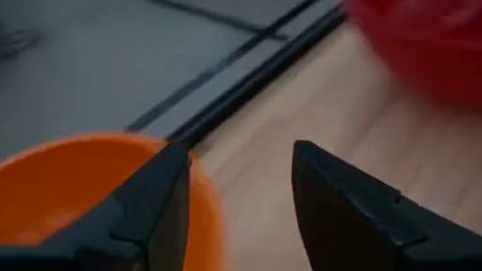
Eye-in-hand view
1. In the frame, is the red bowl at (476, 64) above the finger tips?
Yep.
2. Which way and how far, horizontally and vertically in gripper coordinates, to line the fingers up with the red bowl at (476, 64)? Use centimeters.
Move 20.1 cm right and 4.1 cm down.
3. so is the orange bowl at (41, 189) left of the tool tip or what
Yep
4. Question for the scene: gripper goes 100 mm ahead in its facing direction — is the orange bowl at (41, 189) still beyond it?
Yep
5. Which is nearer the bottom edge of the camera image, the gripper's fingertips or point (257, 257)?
Point (257, 257) is nearer the bottom of the camera image than the gripper's fingertips.
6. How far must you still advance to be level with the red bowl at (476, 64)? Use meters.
About 0.229 m, forward only.
